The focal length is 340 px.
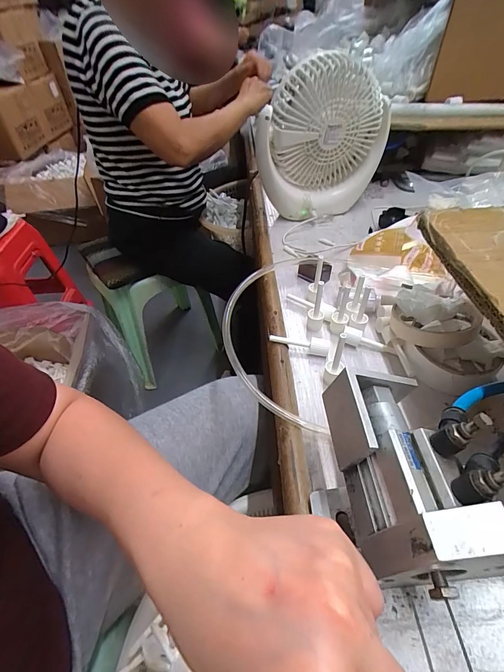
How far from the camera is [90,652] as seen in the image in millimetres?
317

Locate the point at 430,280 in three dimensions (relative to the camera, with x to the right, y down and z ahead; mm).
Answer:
(228, -70, 431)

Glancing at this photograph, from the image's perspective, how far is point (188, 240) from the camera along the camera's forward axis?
0.875 m

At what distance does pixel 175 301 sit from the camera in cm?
148.8

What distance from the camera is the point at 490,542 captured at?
5.84 inches

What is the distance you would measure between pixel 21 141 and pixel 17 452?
2.420m

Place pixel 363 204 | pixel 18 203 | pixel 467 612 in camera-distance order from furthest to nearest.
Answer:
pixel 18 203 > pixel 363 204 > pixel 467 612

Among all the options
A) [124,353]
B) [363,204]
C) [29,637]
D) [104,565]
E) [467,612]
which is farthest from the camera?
[124,353]

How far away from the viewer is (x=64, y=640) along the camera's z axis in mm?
283

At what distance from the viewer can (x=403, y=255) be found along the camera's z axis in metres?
0.447

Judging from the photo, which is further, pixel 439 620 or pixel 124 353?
pixel 124 353

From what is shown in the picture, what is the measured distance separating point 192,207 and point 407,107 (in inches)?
19.97

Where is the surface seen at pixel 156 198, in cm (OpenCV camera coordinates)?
(-22.7, -32.9, 80.4)

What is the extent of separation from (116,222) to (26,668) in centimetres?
80.9

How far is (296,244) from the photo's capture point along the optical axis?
0.525 metres

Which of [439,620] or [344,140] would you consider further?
[344,140]

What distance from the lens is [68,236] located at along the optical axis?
5.559 ft

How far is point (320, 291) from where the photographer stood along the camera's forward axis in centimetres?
36.2

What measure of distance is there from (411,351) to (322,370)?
9.2cm

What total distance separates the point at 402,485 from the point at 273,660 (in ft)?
0.344

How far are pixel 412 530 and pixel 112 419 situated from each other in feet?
0.737

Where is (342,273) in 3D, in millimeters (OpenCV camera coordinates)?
(107, -74, 399)

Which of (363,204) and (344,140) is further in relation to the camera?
(363,204)
